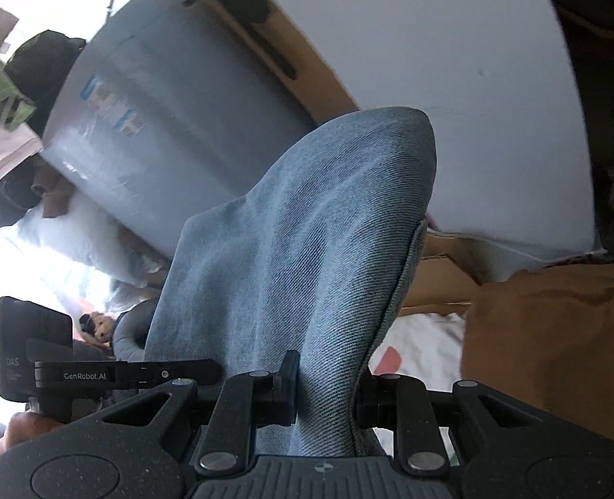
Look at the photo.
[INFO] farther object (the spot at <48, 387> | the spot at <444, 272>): the spot at <444, 272>
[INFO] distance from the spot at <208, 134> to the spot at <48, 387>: 21.9 inches
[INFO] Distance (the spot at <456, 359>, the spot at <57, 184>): 41.3 inches
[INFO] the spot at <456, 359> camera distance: 21.4 inches
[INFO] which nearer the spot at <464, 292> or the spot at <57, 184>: the spot at <464, 292>
